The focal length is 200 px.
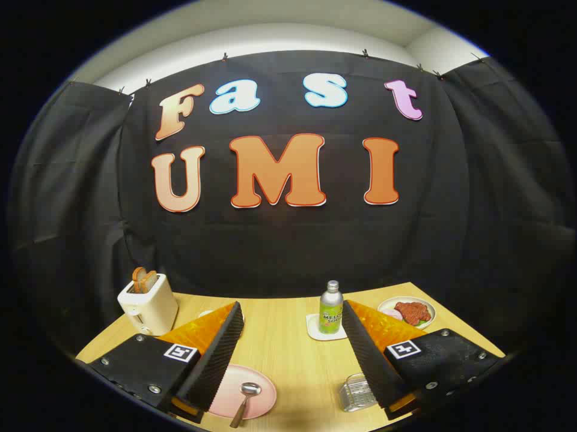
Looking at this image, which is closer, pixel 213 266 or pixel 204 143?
pixel 204 143

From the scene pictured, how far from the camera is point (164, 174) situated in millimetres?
730

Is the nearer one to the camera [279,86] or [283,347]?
[283,347]

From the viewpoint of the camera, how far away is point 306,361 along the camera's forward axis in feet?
1.102

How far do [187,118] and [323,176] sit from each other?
2.211ft

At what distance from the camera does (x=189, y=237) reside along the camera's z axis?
76.3 cm

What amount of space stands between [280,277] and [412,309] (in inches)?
20.09

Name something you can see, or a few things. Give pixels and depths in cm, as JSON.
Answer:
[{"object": "wooden table", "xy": [286, 353], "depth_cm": 37.0}]

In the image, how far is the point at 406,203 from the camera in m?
0.698

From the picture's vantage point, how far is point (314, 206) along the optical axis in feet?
2.346

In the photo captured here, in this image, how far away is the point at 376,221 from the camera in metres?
0.712

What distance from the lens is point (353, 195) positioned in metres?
0.704

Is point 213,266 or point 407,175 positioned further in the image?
point 213,266

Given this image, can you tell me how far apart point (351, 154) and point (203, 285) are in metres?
0.891

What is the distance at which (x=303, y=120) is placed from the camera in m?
0.679

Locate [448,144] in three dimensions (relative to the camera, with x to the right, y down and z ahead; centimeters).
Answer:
(76.1, -40.5, 64.4)

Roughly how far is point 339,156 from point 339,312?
59.6 centimetres

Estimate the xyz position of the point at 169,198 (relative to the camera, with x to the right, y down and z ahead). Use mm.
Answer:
(-513, -90, 741)
